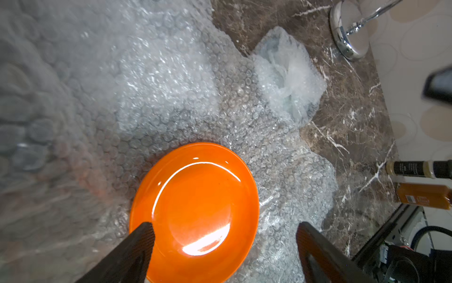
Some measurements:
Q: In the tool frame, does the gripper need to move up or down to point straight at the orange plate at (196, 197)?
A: Down
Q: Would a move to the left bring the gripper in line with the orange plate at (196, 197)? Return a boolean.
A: True
